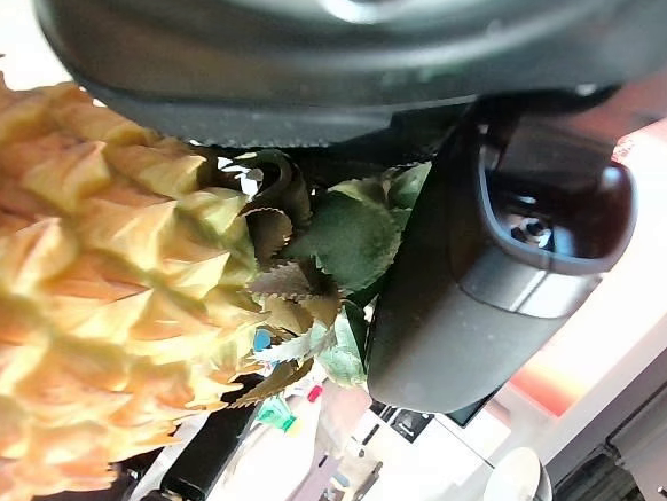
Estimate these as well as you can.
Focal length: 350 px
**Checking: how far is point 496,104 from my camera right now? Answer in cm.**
5 cm from the camera.

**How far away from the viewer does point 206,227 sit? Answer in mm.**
Somewhere near 81 mm.

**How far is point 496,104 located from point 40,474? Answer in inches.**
It comes to 4 in.

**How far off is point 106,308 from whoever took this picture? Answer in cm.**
The depth is 7 cm.

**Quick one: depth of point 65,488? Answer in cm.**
Somewhere near 8 cm.

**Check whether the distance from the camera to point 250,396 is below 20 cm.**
Yes

